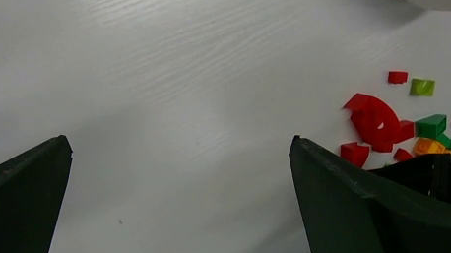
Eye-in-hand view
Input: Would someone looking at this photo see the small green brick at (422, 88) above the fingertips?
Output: yes
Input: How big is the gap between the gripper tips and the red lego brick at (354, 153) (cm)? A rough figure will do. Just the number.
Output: 25
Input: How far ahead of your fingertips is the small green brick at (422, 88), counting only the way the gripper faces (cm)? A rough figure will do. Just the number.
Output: 16
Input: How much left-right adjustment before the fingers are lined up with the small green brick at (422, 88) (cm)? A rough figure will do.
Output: 23 to the right
